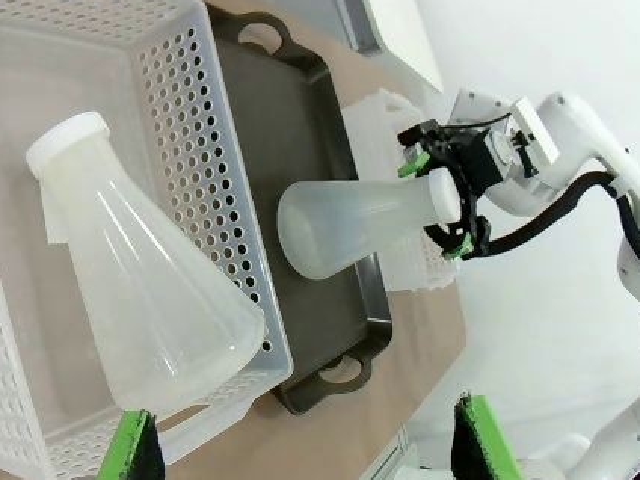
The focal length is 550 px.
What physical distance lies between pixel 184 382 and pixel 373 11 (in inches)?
41.35

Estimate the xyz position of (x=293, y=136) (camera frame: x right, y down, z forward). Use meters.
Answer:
(-0.030, -0.120, 0.626)

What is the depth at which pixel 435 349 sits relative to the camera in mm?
947

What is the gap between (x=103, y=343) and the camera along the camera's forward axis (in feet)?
0.923

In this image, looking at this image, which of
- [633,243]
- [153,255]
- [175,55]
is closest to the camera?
[153,255]

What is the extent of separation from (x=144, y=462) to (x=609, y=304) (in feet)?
5.796

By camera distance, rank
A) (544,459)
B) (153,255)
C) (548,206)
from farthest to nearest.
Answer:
(544,459), (548,206), (153,255)

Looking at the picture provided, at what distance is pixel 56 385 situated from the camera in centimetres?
28.9

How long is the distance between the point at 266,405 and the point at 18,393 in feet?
0.986

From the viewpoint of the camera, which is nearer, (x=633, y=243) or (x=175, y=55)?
(x=175, y=55)

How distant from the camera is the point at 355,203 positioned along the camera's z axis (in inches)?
20.54

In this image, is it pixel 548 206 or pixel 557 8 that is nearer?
pixel 548 206

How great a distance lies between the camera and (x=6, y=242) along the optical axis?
28.0cm

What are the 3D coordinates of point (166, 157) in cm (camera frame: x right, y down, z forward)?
(-11.6, -6.3, 40.3)

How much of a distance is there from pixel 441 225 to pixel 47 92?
1.171ft

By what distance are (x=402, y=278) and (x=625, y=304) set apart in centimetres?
120.4

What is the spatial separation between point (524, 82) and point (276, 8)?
1230mm

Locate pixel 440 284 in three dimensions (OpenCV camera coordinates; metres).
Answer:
(0.175, 0.064, 0.780)

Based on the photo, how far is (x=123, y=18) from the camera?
36.0cm

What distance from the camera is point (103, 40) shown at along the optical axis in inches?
14.79

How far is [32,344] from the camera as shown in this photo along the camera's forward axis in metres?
0.281

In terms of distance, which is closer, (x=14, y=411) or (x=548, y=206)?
(x=14, y=411)

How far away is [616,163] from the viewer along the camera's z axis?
56.4 centimetres
